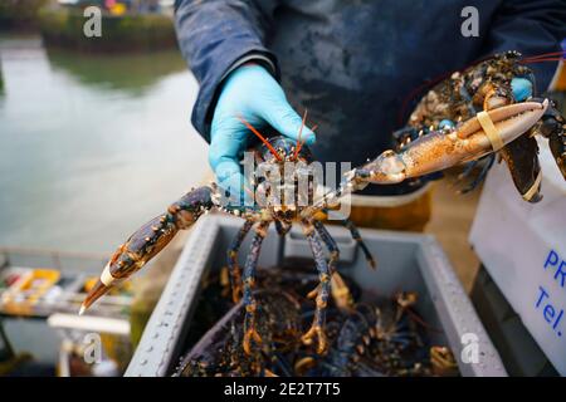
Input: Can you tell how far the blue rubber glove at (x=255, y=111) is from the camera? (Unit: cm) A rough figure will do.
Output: 55 centimeters
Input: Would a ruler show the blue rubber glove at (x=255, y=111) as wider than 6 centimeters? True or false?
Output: True
